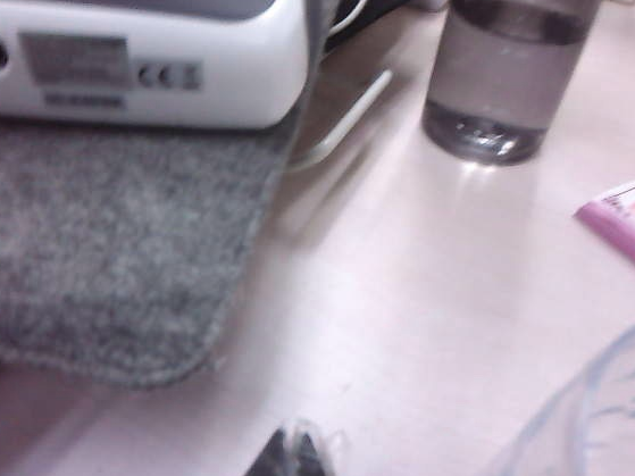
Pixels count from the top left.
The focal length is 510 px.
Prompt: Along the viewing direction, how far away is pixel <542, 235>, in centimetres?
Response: It's roughly 24.3 cm from the lens.

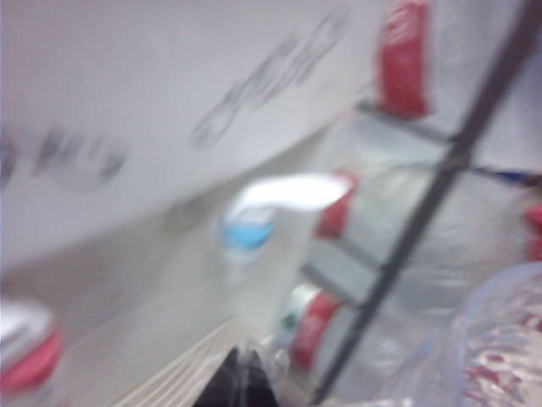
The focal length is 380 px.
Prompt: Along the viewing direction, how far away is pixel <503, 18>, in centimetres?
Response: It's roughly 33.2 cm from the lens.

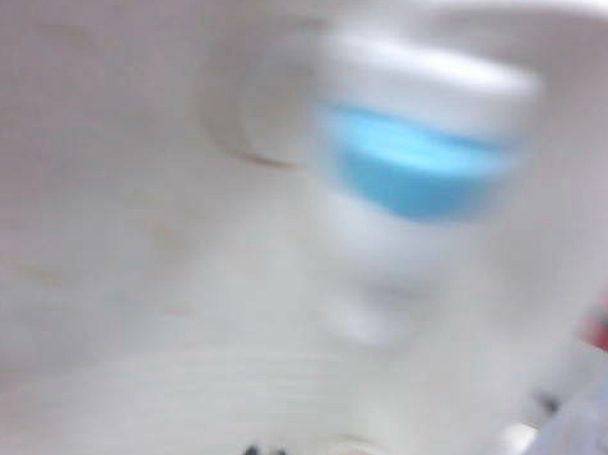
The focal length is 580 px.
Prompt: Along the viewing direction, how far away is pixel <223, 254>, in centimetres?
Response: It's roughly 14.4 cm from the lens.

